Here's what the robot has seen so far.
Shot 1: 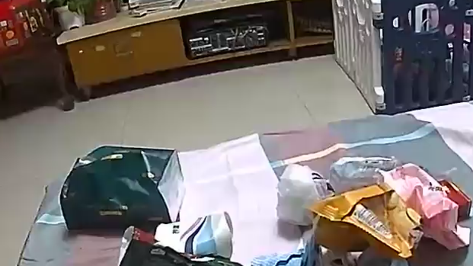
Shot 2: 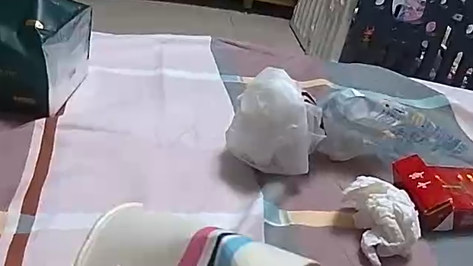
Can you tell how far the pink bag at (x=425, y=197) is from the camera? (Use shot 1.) approx. 480 mm
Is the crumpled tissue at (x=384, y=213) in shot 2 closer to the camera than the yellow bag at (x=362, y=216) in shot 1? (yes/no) yes
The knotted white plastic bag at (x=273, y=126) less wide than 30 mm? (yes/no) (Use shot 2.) no
